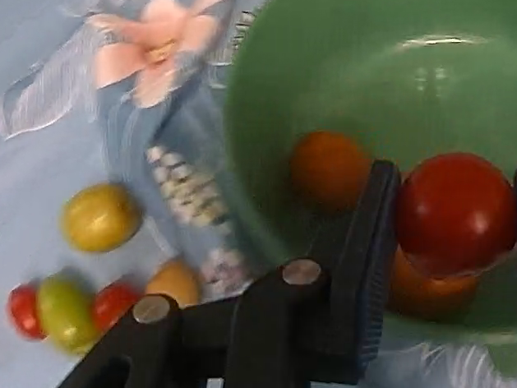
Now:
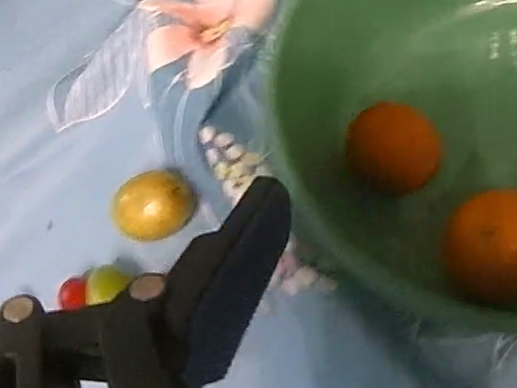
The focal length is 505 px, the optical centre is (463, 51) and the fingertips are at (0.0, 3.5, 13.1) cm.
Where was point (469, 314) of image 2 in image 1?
[400, 324]
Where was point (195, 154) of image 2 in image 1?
[142, 171]
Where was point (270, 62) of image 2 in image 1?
[218, 88]
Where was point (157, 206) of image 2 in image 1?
[107, 219]
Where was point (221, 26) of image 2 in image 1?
[167, 48]
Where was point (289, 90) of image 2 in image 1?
[240, 117]
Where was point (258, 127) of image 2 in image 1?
[204, 148]
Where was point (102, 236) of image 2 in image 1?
[48, 246]
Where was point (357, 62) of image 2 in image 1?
[299, 92]
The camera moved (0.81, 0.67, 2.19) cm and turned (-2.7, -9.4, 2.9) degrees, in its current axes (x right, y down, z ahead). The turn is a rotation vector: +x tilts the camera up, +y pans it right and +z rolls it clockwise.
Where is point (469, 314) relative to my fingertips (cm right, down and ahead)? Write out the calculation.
In image 1: (400, 324)
Lens distortion: too large to triangulate
Estimated depth: about 12.5 cm
Right of the camera: about 0.2 cm
Down from the camera: about 7.2 cm
Offset = (right, down, depth) - fingertips = (0.2, 7.2, 12.5) - (0.0, 3.5, 13.1) = (0.2, 3.7, -0.6) cm
Is that point where the fingertips would close? no
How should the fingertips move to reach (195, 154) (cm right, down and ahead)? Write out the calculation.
In image 1: (142, 171)
Lens distortion: too large to triangulate
Estimated depth: about 21.4 cm
Right of the camera: about -12.9 cm
Down from the camera: about 4.9 cm
Offset = (right, down, depth) - fingertips = (-12.9, 4.9, 21.4) - (0.0, 3.5, 13.1) = (-12.9, 1.4, 8.3) cm
Is that point where the fingertips would close? no
